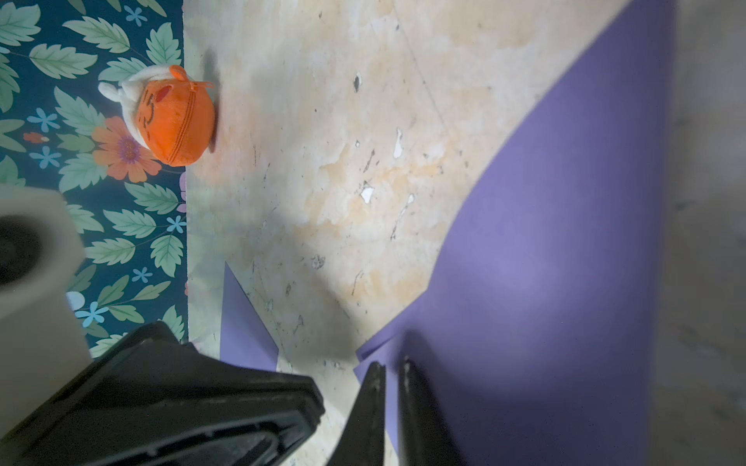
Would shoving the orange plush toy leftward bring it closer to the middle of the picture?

No.

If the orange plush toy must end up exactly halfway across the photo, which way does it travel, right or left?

Right.

